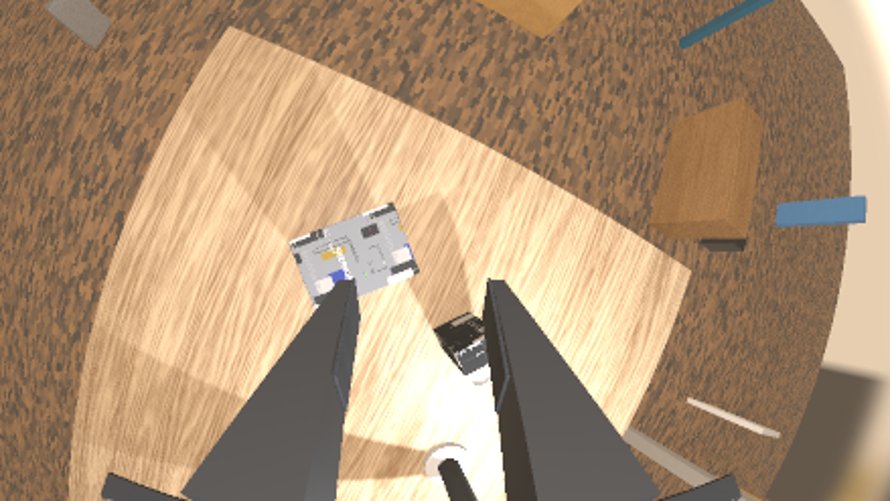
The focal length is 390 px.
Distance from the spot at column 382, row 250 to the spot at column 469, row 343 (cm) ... 19 cm
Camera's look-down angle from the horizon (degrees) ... 76°
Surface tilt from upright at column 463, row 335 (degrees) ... 1°
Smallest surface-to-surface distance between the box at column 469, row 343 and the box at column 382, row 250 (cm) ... 13 cm
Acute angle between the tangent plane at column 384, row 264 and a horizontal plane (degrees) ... 0°
